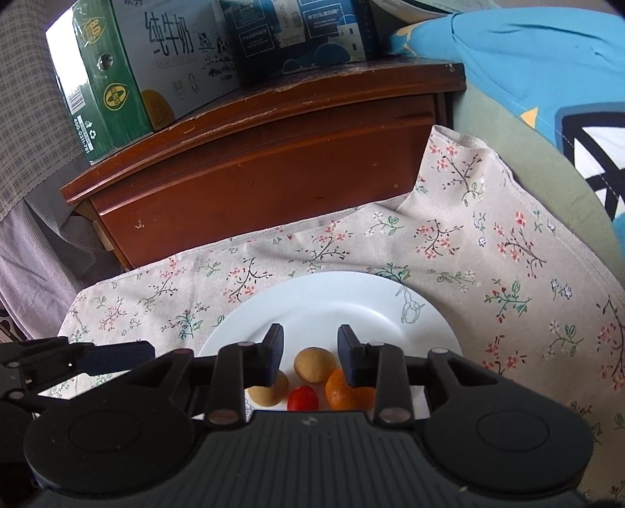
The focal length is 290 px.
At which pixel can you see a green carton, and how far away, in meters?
(116,86), 0.204 meters

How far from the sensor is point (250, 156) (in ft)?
0.927

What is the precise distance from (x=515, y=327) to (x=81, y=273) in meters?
0.703

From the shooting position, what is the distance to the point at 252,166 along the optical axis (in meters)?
0.291

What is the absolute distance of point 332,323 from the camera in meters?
0.233

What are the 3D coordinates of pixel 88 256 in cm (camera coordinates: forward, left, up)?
(47.9, 46.1, 1.4)

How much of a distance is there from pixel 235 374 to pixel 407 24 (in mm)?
530

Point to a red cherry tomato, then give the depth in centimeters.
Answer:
(302, 398), 17.4 centimeters

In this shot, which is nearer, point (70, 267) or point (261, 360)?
point (261, 360)

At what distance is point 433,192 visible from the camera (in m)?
0.281

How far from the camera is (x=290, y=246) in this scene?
0.327m

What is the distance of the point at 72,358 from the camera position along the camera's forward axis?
4.90 inches

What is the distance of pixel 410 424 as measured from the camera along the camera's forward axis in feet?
0.178

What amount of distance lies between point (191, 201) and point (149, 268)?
0.127 m

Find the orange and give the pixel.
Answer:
(347, 393)

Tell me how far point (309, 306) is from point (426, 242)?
0.442ft

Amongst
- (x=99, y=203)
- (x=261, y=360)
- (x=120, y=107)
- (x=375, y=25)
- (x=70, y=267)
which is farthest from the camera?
(x=70, y=267)

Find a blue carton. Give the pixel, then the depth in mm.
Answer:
(300, 35), 363 mm

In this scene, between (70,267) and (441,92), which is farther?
(70,267)

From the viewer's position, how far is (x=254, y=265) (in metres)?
0.305

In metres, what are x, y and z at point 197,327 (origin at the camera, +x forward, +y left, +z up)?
(0.272, 0.113, -0.064)
